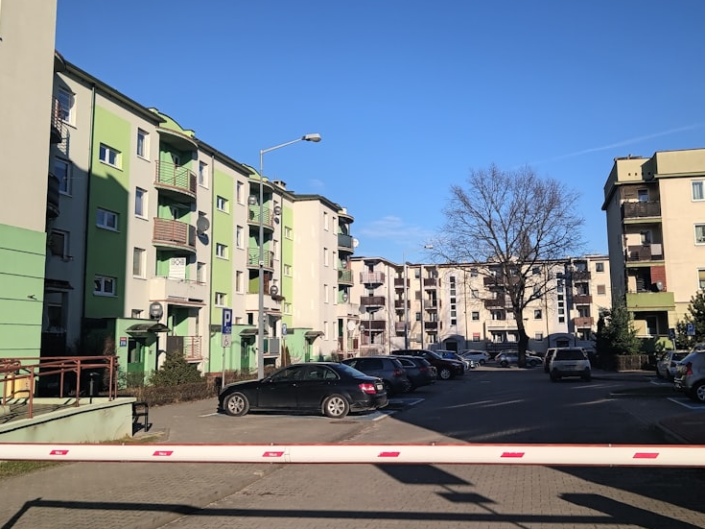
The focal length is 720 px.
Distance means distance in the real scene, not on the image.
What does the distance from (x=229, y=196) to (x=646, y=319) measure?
30695 millimetres

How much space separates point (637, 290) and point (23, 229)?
4580 cm

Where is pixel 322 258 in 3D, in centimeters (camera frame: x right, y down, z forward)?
(-228, -47, 5643)

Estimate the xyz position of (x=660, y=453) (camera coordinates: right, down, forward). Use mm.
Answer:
(2067, 1269, 4774)

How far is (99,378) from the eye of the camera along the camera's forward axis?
23620mm

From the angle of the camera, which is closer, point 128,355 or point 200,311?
point 128,355

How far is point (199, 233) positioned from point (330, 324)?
2092 cm

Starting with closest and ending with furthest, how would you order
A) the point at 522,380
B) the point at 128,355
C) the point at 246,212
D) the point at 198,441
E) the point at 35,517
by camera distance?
the point at 35,517 → the point at 198,441 → the point at 128,355 → the point at 522,380 → the point at 246,212

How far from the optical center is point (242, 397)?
19.4 metres

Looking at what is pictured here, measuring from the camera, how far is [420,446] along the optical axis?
5.24m

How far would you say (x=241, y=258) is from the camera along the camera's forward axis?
4396 centimetres

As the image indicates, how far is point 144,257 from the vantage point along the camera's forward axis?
33.2m

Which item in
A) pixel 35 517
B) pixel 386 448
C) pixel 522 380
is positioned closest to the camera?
pixel 386 448

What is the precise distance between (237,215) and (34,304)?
29066mm

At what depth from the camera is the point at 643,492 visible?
340 inches

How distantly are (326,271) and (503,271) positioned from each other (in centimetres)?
1401

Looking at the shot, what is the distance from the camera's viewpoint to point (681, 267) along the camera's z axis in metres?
48.1

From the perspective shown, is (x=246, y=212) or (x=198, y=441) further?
(x=246, y=212)

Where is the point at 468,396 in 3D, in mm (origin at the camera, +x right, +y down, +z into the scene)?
(4273, 4821, 26485)

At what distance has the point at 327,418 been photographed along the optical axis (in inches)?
726

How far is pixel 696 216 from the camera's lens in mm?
47985

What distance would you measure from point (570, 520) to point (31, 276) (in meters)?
11.7
